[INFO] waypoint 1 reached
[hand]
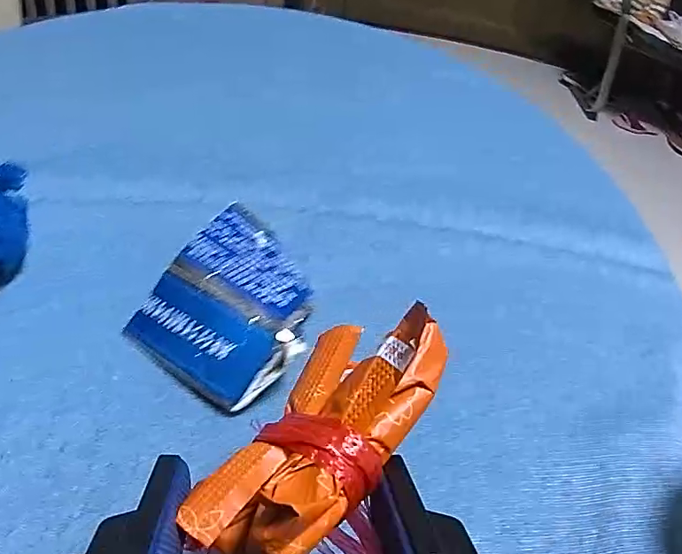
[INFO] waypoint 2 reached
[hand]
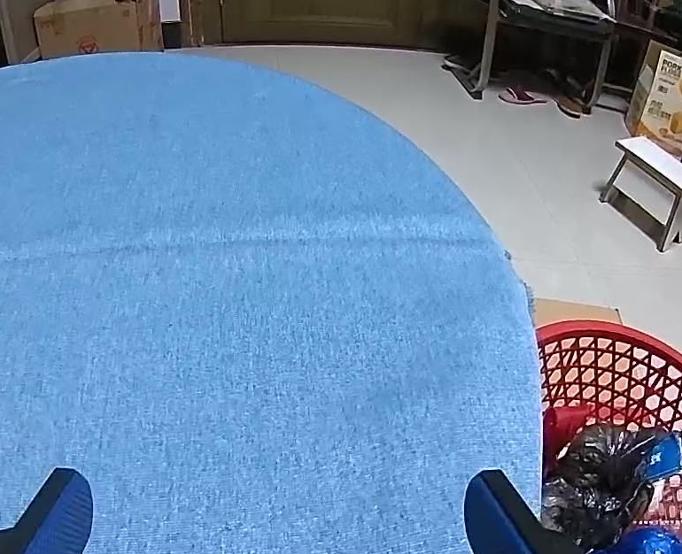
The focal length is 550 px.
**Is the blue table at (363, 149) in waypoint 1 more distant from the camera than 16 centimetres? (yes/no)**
Yes.

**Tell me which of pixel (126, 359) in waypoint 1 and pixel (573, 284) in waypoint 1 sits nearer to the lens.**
Pixel (126, 359) in waypoint 1.

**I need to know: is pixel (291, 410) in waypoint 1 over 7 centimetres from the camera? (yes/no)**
Yes.

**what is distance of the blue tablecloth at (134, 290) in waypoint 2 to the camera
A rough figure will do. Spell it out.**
Thirty centimetres.

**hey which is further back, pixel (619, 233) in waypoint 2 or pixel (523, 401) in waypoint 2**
Pixel (619, 233) in waypoint 2.

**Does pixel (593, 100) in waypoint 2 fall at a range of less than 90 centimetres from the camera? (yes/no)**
No.

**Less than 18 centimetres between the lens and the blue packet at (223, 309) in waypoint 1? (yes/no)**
No.

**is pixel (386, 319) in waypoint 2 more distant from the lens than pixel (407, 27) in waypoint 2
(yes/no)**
No.

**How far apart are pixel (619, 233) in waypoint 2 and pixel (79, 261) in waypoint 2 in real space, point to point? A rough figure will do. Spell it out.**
One hundred sixty-two centimetres.

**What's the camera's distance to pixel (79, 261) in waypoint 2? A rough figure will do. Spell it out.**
Thirty-two centimetres.

